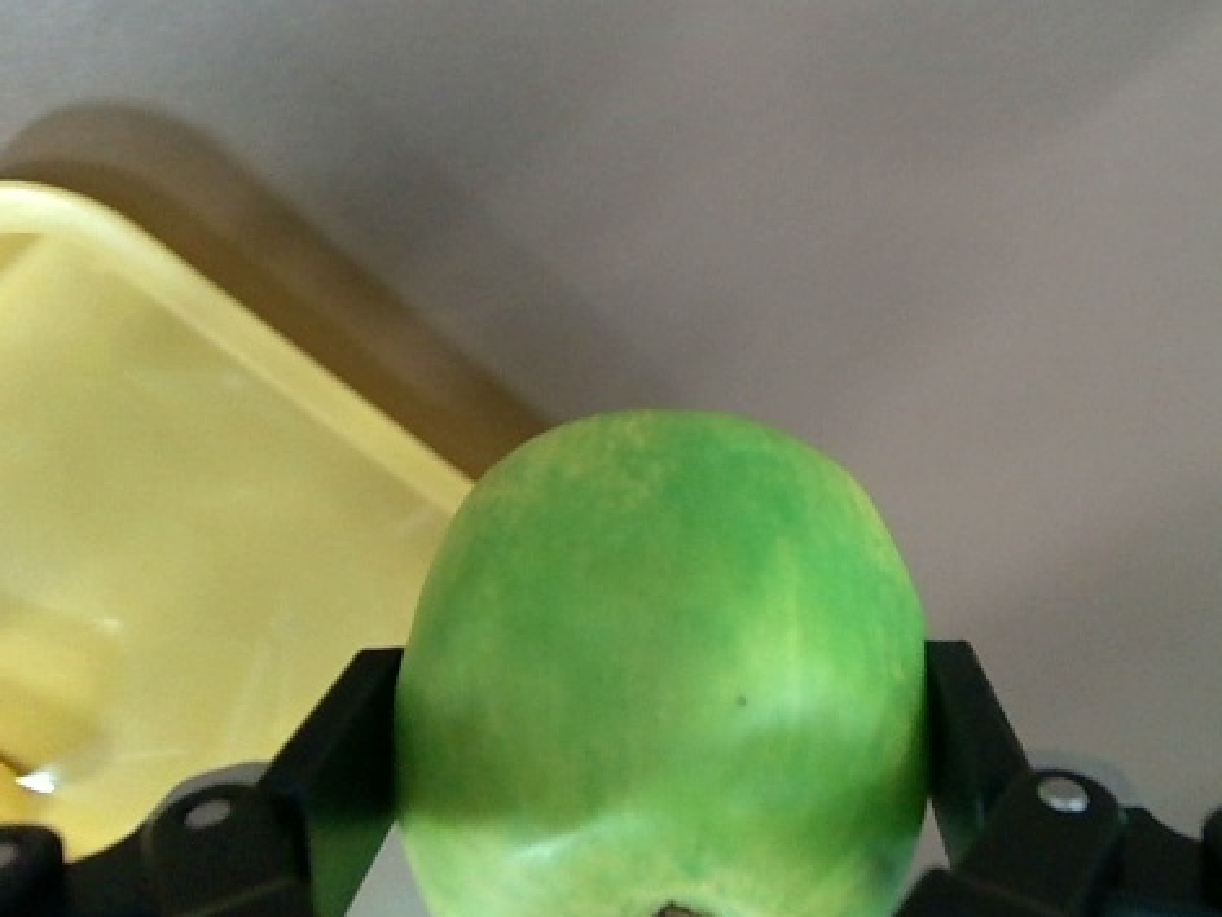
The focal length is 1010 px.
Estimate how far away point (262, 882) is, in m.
0.092
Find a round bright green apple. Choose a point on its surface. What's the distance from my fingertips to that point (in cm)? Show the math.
Where the fingertips would meet: at (665, 674), depth ≈ 16.4 cm
Round bright green apple: at (664, 679), depth ≈ 12.1 cm
Ahead = object depth - fingertip depth = 12.1 - 16.4 = -4.3 cm
Right of the fingertips ≈ 0.3 cm
Down from the fingertips ≈ -1.5 cm
Straight-line distance = √(ahead² + right² + down²) = √((-4.3)² + 0.3² + (-1.5)²) = 4.6 cm
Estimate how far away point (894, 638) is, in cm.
14.0
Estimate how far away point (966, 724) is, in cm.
12.5
